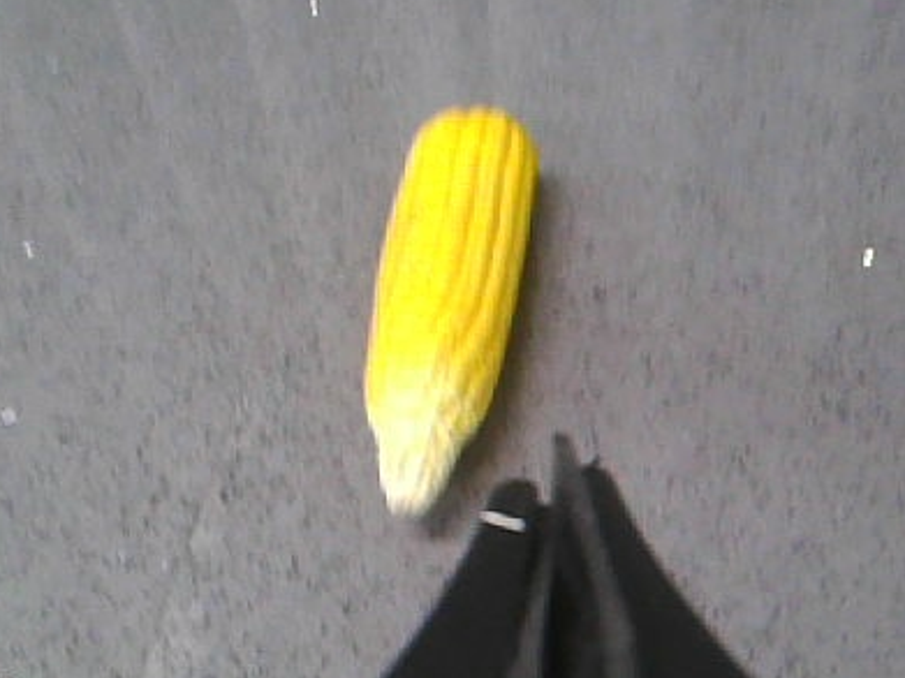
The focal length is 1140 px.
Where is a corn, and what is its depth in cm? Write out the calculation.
Location: (464, 197)
Edge pixels: (375, 298), (509, 322)
Size in the image = √((509 - 375)² + (322 - 298)²) = 136 px
Real size ≈ 4.6 cm
Depth = focal length · real size / size in the image = 1140 · 4.6 / 136 = 38.6 cm
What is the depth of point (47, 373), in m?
0.409
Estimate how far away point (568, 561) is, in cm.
9.3
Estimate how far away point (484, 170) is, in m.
0.421
